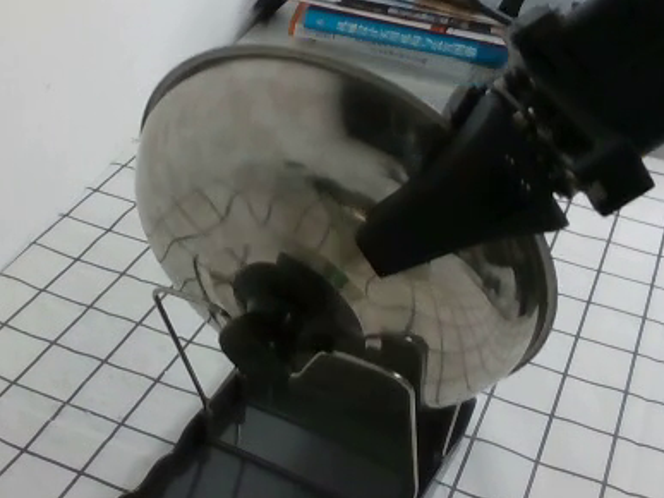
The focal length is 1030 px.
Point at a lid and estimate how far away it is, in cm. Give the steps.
Position in the image: (271, 145)
Endpoints: (191, 60), (467, 398)
Size in pixels = √((467 − 191)² + (398 − 60)²) = 436 px
Actual size ≈ 19.9 cm
Distance = focal length × actual size / size in pixels = 1030 × 19.9 / 436 = 47.0 cm
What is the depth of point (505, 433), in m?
0.656
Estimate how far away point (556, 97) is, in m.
0.365
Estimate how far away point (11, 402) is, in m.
0.685
